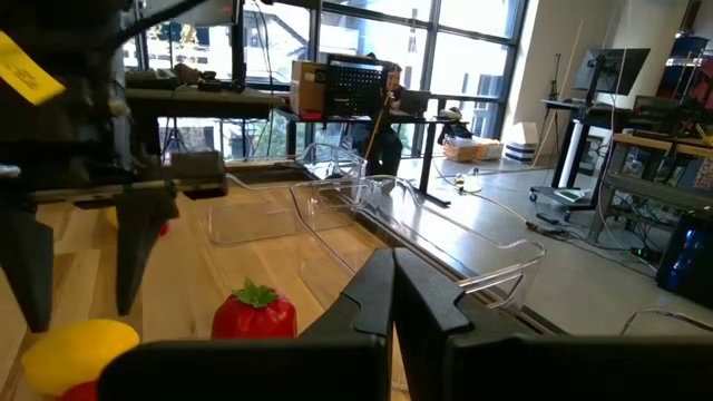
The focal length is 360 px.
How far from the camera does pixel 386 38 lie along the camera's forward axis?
394.2 centimetres

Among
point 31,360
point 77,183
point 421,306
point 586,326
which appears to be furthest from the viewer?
point 586,326

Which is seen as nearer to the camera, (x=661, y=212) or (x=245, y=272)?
(x=245, y=272)

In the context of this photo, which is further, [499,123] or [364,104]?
[499,123]

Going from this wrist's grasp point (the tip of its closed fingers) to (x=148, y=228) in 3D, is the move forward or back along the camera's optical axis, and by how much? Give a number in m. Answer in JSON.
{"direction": "forward", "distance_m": 0.135}

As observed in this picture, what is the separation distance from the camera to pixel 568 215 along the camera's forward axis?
3.276 m

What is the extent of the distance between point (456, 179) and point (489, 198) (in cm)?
59.0

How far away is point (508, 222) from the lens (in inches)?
122.65

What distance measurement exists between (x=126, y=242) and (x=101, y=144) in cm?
6.2

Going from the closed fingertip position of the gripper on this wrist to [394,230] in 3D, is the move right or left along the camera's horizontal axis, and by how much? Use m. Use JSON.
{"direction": "right", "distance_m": 0.039}

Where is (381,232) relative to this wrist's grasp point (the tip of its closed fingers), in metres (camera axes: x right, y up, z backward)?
(0.018, -0.028, -0.455)

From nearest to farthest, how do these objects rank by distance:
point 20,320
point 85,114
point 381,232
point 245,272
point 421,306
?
point 421,306 < point 85,114 < point 20,320 < point 245,272 < point 381,232

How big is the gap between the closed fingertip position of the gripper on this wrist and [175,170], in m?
0.183

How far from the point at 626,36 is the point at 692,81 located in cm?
94.9

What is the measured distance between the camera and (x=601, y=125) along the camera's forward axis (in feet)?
9.512

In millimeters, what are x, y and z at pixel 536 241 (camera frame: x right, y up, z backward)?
(1335, -301, -2774)

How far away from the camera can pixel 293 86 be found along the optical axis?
247.0 centimetres

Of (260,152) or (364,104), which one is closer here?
(364,104)

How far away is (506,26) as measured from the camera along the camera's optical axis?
473.2cm

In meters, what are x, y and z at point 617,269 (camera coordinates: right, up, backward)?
(1.738, -0.457, -2.444)

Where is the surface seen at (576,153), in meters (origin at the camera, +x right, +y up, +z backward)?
(2.130, 0.489, -3.584)

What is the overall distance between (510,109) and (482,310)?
5649 mm

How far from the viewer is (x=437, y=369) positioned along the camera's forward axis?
0.215 feet

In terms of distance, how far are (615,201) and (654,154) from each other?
502mm

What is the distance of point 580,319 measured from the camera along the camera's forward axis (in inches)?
73.58

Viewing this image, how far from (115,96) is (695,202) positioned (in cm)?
301.8

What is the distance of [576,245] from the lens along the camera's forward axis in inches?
108.28
